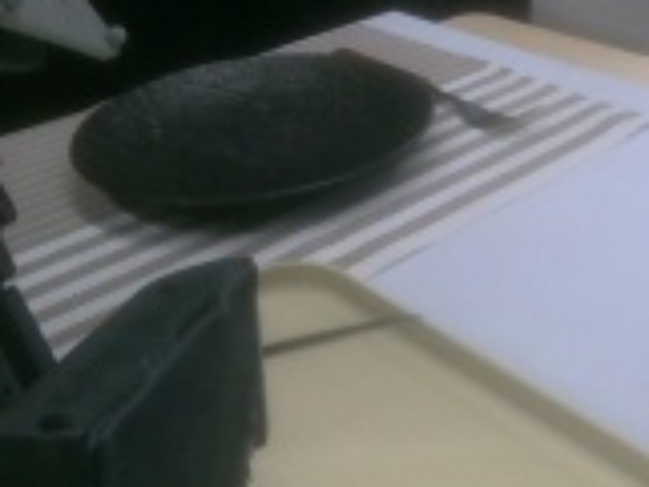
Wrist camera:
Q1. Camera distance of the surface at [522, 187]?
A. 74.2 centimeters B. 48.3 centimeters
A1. B

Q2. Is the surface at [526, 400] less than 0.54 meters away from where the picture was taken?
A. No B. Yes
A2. B

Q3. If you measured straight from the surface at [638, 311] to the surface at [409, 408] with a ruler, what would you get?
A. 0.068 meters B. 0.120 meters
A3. B

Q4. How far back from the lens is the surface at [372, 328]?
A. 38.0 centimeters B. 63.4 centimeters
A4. A

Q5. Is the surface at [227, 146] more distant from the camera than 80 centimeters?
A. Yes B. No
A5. B

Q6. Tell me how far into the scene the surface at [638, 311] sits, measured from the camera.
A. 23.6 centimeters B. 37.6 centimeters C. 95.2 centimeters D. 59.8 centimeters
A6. B

